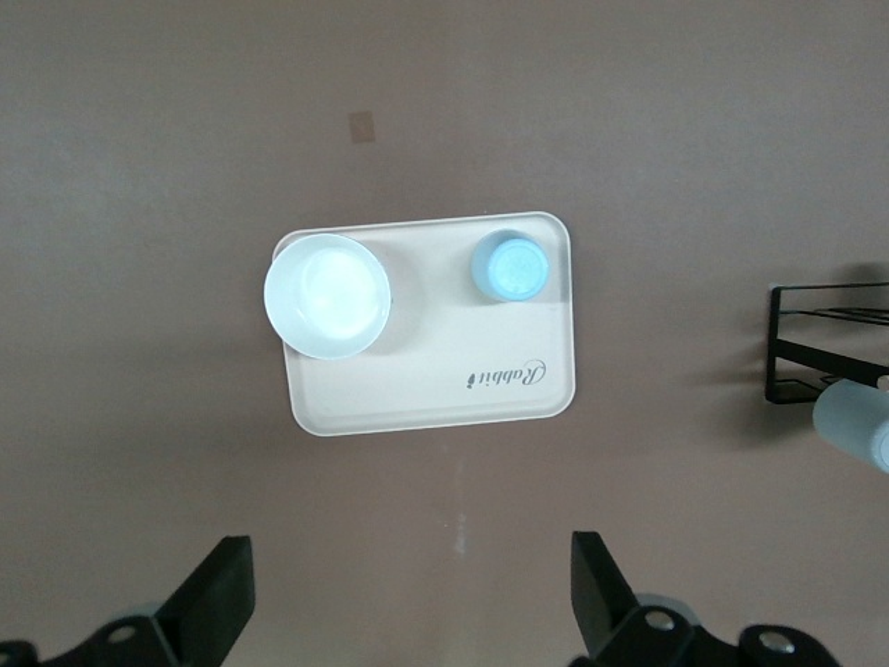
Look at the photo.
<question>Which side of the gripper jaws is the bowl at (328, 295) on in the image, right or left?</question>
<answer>left</answer>
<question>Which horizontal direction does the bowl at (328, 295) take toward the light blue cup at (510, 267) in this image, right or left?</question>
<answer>right</answer>
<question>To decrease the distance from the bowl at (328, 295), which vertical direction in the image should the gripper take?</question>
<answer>up</answer>
